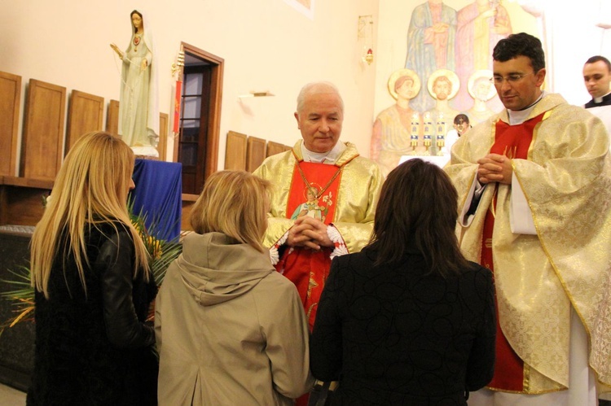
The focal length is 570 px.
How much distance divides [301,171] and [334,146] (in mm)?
200

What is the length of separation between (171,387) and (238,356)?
0.82 ft

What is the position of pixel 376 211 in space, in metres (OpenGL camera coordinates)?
(0.21, -0.03, -1.65)

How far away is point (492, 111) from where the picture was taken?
12938 millimetres

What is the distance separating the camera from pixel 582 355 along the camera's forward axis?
7.52 feet

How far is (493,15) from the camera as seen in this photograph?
1330 cm

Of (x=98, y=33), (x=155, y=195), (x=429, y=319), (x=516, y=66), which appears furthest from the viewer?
(x=98, y=33)

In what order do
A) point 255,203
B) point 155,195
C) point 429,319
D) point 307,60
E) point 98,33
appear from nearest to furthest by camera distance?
point 429,319 < point 255,203 < point 155,195 < point 98,33 < point 307,60

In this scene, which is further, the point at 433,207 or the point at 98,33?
the point at 98,33

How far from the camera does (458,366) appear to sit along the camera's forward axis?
5.07 feet

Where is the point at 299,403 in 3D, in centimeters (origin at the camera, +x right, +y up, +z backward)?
(-3, -85, -241)

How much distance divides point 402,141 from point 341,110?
11395mm

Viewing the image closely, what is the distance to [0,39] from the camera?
580cm

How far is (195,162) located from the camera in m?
9.45

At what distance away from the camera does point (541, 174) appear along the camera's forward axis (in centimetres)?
233

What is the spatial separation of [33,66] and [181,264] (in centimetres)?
528

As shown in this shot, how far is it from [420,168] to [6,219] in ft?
17.3

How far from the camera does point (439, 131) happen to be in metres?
13.3

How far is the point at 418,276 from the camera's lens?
5.08 ft

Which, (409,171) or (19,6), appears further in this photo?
(19,6)

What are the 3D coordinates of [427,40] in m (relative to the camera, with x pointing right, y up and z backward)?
(2.94, 3.93, -13.77)

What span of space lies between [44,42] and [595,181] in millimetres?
5888

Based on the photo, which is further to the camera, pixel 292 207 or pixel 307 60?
pixel 307 60
